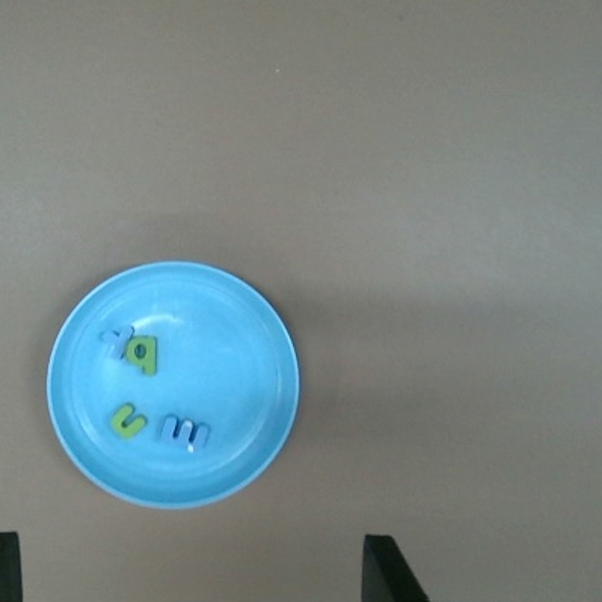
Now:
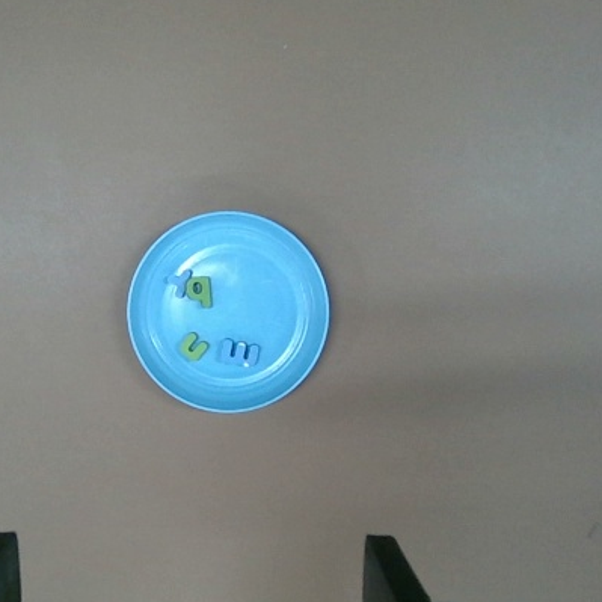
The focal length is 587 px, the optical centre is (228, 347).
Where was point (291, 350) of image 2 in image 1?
[248, 435]
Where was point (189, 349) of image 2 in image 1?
[122, 424]
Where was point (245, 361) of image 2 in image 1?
[190, 444]
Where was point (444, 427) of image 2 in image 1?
[410, 533]
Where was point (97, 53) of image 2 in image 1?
[40, 39]
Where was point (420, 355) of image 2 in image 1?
[392, 449]
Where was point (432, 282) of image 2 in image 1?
[414, 368]
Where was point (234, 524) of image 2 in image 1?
out of view
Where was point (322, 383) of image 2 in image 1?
[278, 475]
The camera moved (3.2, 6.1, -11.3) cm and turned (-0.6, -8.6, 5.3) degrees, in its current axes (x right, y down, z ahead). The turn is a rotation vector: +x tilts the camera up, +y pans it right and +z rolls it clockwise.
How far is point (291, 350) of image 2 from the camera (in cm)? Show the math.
In image 1: (248, 435)
Lens distortion: small
With the camera's turn undone = (248, 435) rotated by (0.6, 8.6, -5.3) degrees = (345, 424)
Shift in y = 424 - 350 = 74 px
Pixels from centre = 424 - 347 = 77 px
Depth = (focal length * move down - pixels from centre * move ahead) / shift = (587 * 6.1 - 77 * (-11.3)) / 74 = (3580.7 - (-870.1)) / 74 = 4450.8 / 74 = 60.1 cm
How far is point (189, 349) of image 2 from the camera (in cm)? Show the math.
In image 1: (122, 424)
Lens distortion: small
With the camera's turn undone = (122, 424) rotated by (0.6, 8.6, -5.3) degrees = (218, 422)
Shift in y = 422 - 349 = 73 px
Pixels from centre = 422 - 347 = 75 px
Depth = (focal length * move down - pixels from centre * move ahead) / shift = (587 * 6.1 - 75 * (-11.3)) / 73 = (3580.7 - (-847.5)) / 73 = 4428.2 / 73 = 60.7 cm
